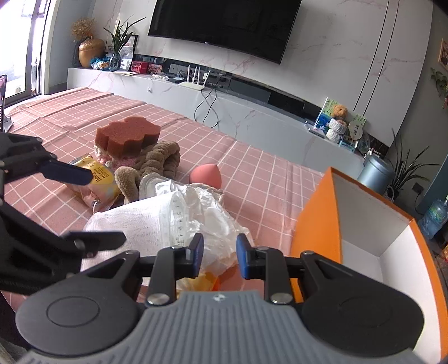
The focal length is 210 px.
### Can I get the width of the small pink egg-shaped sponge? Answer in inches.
1.3

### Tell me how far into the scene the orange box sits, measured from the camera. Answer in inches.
12.5

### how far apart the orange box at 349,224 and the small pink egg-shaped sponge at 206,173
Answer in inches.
10.3

